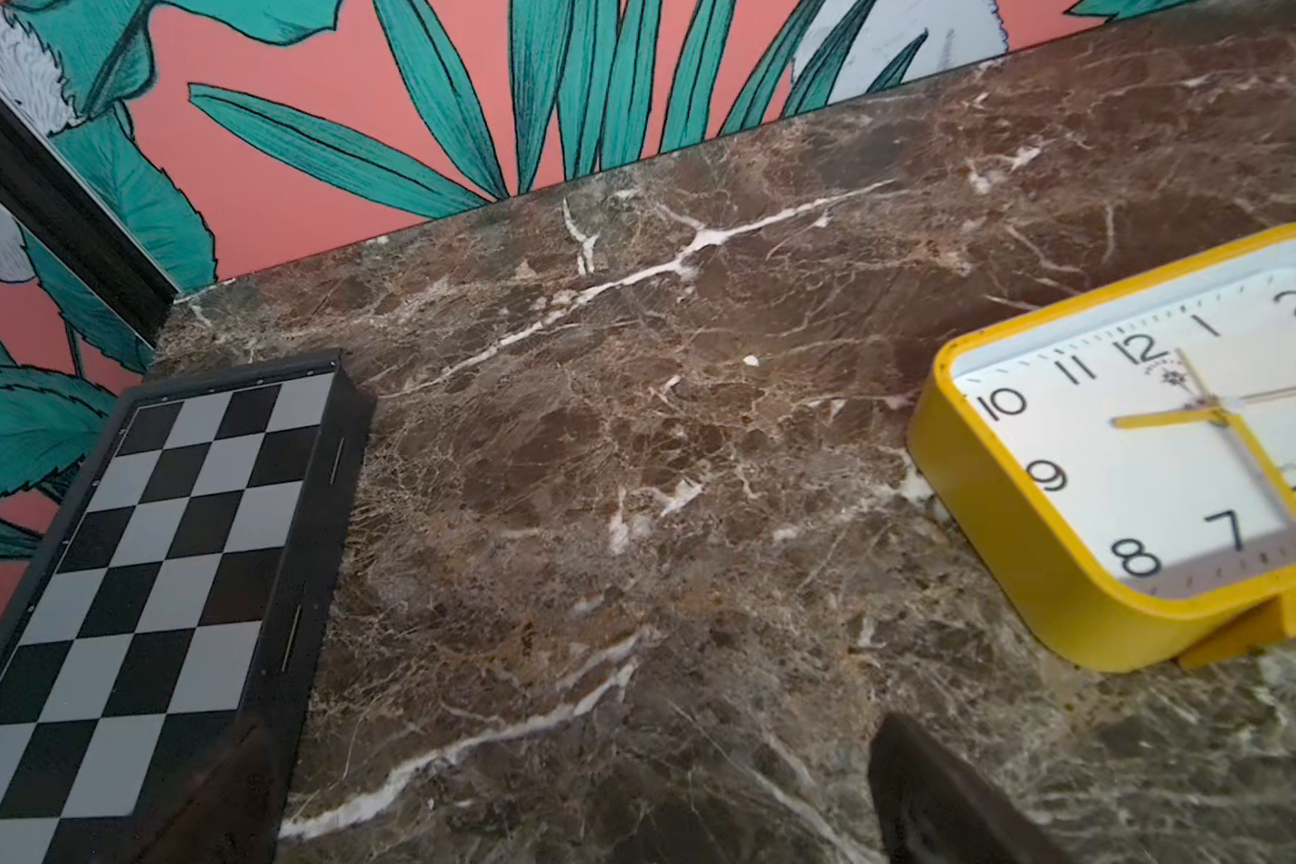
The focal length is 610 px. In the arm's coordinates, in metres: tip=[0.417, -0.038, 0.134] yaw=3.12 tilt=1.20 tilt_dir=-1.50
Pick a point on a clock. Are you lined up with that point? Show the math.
Clock: pixel (1182, 444)
Going straight down, the gripper lands at: (657, 854)
Offset right in the picture ≈ 0.173 m
Offset up in the picture ≈ 0.089 m
Picture right, in the arm's axes = (cos(yaw), sin(yaw)) = (cos(3.12), sin(3.12)) = (-1.000, 0.022)
Picture up, in the arm's axes = (-sin(yaw), cos(yaw)) = (-0.022, -1.000)
Move = offset right × picture right + offset up × picture up = 0.173 × (-1.000, 0.022) + 0.089 × (-0.022, -1.000) = (-0.175, -0.085) m
New position = tip + move = (0.417, -0.038) + (-0.175, -0.085) = (0.242, -0.123) m
Distance to move = √((-0.175)² + (-0.085)²) = 0.195 m
Lined up (within 0.02 m)? 0.195 ≥ 0.02, so no
